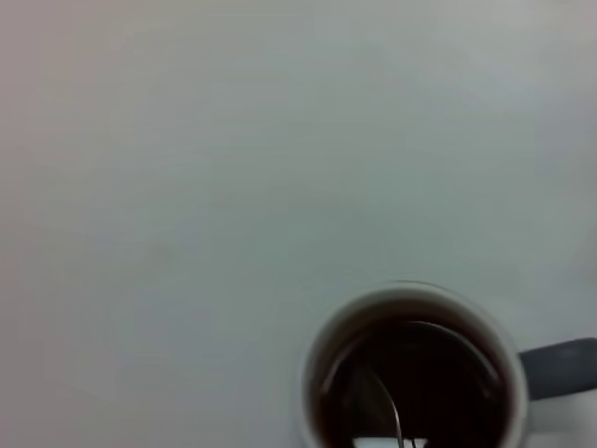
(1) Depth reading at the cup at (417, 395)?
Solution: 0.313 m
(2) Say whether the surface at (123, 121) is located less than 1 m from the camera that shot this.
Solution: yes
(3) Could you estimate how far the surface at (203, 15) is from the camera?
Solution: 0.413 m
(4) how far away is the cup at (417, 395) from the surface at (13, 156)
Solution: 0.255 m
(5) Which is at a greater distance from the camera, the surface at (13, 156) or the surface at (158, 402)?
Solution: the surface at (13, 156)
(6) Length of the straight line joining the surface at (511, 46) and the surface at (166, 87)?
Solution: 0.181 m
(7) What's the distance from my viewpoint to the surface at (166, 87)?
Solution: 0.405 m
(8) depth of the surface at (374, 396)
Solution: 0.317 m
